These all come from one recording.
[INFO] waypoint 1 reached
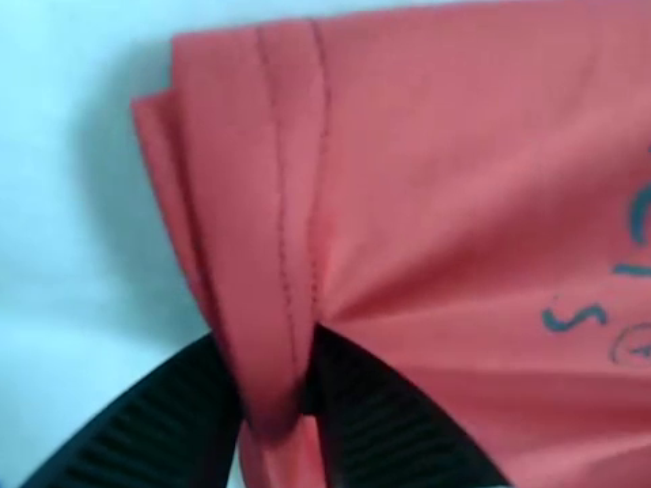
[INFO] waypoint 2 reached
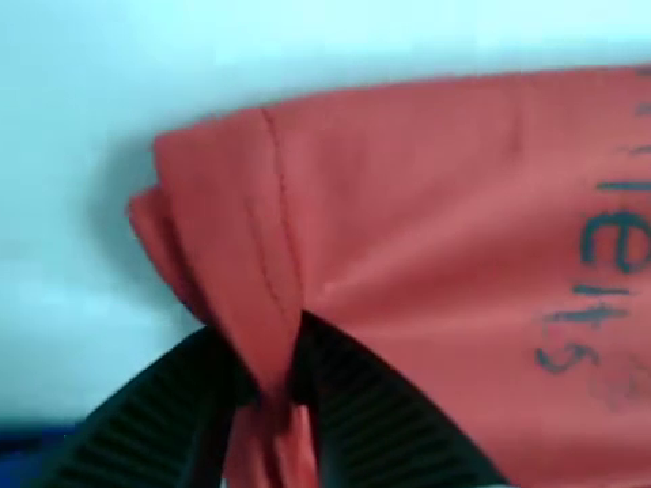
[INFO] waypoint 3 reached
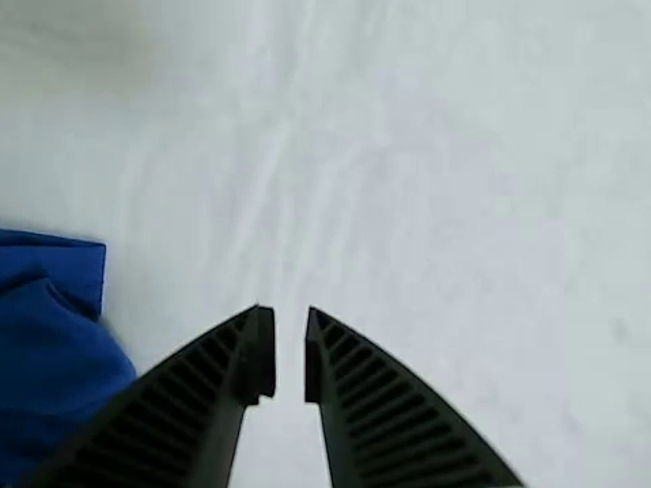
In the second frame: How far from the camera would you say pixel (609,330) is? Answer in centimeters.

14.3cm

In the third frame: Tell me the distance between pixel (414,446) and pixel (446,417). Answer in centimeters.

0.9cm

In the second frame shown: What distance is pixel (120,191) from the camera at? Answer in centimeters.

10.9cm

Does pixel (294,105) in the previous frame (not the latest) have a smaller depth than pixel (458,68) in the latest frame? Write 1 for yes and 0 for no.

1

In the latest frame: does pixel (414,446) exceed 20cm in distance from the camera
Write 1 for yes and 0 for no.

0

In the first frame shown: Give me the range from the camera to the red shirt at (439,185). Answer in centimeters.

12.0cm

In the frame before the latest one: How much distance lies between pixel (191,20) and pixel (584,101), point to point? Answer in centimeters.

7.3cm

